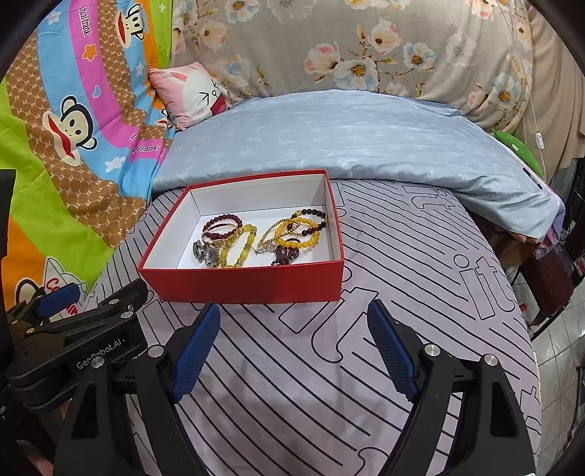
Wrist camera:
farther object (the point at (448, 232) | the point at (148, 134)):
point at (148, 134)
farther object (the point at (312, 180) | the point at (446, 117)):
point at (446, 117)
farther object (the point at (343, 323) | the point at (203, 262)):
point at (203, 262)
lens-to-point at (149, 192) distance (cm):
46
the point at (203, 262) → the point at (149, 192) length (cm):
31
